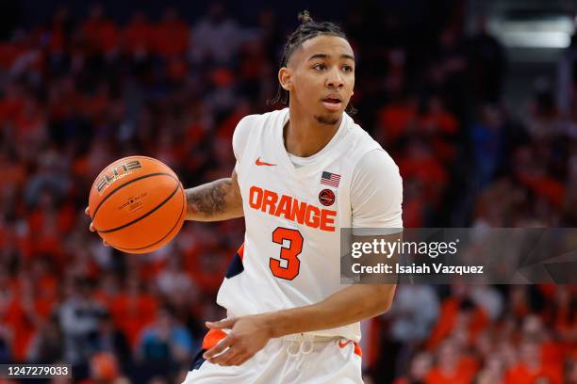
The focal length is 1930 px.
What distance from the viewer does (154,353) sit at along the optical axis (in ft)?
65.7

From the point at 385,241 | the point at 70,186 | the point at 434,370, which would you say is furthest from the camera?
the point at 70,186

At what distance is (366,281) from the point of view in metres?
8.12

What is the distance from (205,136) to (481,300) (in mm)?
6264

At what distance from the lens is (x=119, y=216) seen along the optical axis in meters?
9.02

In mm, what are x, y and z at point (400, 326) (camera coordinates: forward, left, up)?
(20187, -1166, -1402)

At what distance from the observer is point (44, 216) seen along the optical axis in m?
23.6

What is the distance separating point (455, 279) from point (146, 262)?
6712mm

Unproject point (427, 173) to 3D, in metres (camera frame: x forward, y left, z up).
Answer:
(23.00, -1.65, 0.22)

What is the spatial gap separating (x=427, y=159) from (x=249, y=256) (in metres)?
14.3

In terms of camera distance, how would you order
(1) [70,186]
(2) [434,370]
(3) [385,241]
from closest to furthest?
(3) [385,241] < (2) [434,370] < (1) [70,186]

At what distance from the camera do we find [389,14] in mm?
28844

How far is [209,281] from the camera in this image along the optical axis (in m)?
22.0

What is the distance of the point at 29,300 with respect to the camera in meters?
21.6

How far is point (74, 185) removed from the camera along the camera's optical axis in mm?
24375

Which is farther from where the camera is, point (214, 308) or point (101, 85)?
point (101, 85)

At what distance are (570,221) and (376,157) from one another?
13231 mm

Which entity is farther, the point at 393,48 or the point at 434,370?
the point at 393,48

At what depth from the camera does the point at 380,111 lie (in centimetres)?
2500

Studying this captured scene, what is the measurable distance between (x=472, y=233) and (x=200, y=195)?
15.4 ft

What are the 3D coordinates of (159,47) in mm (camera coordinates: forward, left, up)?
(28359, 1887, 2122)

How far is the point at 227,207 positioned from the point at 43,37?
19.4 meters

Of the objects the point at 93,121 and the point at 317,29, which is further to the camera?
the point at 93,121
